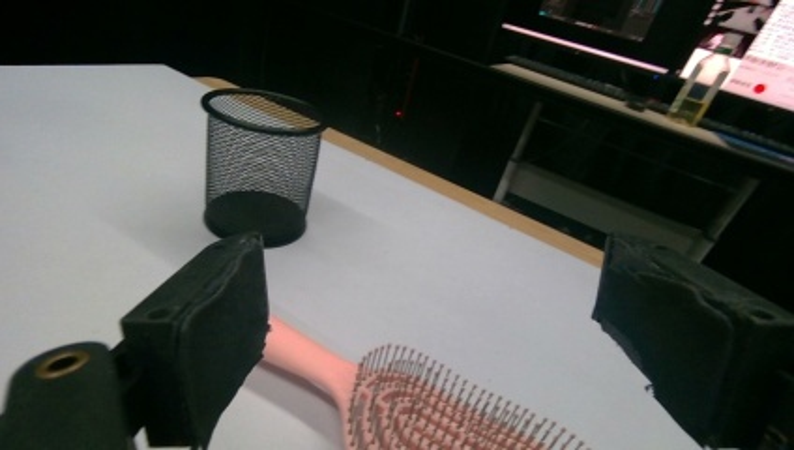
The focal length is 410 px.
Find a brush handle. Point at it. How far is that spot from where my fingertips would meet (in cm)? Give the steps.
Where the fingertips would meet: pixel (428, 248), depth ≈ 11.2 cm
Brush handle: pixel (293, 353), depth ≈ 22.4 cm
Forward = object depth − fingertip depth = 22.4 − 11.2 = 11.2 cm
Right of the fingertips ≈ -6.6 cm
Down from the fingertips ≈ 6.4 cm
Total distance = √(forward² + right² + down²) = √(11.2² + (-6.6)² + 6.4²) = 14.5 cm
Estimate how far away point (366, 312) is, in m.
0.283
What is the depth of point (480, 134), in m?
1.760
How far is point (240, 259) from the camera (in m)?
0.080
